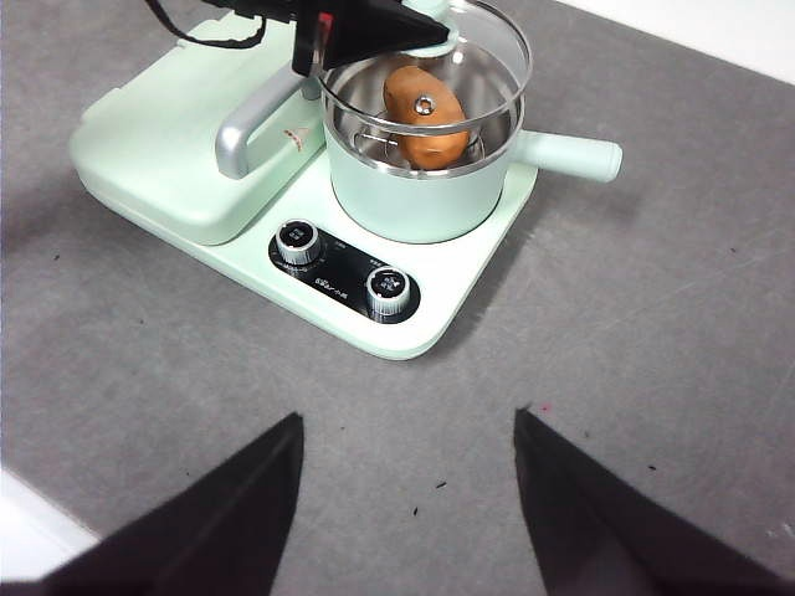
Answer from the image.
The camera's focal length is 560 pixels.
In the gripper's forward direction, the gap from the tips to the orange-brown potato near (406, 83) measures 36.5 centimeters.
